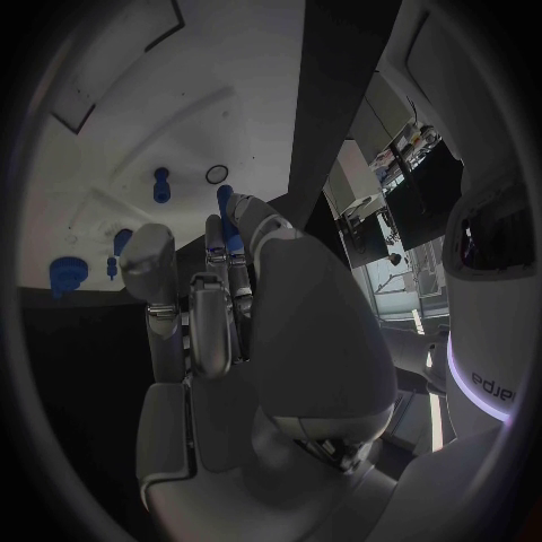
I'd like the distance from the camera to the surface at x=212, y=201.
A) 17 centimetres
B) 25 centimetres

A)

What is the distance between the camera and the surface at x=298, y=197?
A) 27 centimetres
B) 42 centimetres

A)

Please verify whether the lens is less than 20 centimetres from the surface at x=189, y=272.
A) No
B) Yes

A)

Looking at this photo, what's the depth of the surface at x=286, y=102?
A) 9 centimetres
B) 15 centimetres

A)

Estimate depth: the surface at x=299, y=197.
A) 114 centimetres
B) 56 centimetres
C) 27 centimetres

C)

